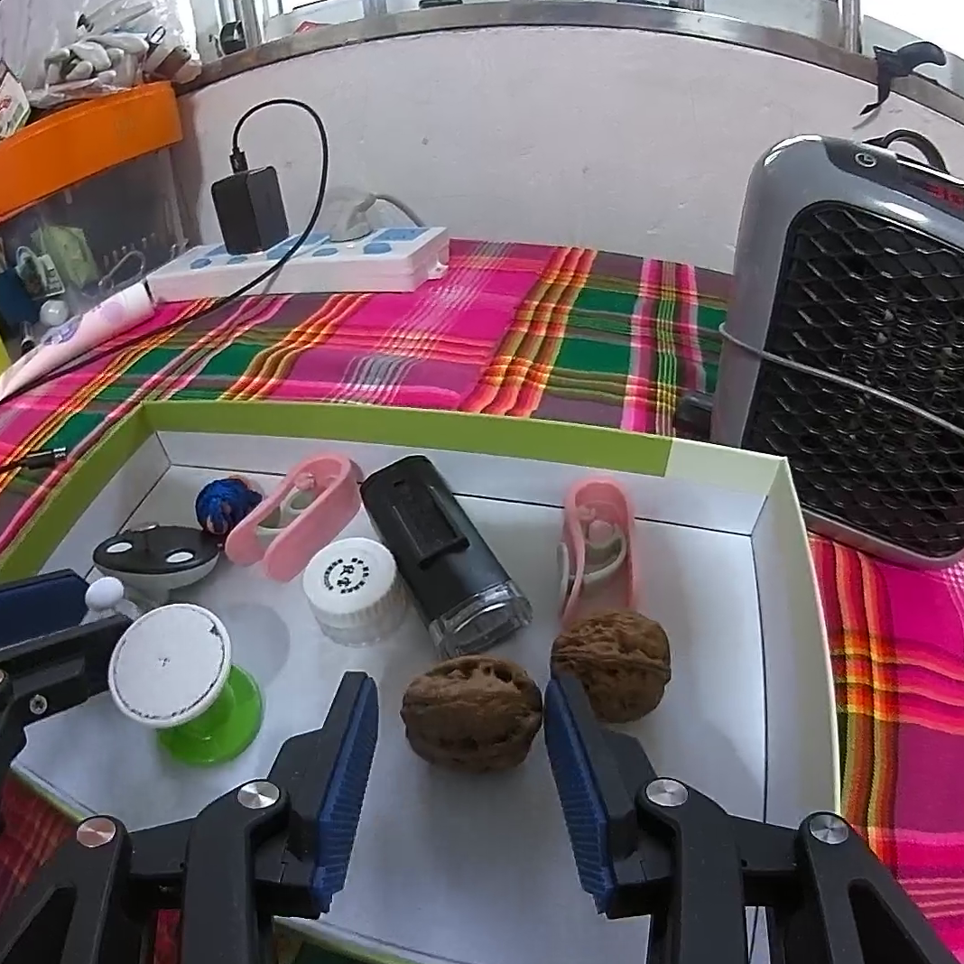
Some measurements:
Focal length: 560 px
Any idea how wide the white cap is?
About 2.6 cm across.
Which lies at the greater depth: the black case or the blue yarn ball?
The blue yarn ball.
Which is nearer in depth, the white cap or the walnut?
The walnut is nearer the lens.
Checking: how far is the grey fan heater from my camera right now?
11.0 cm.
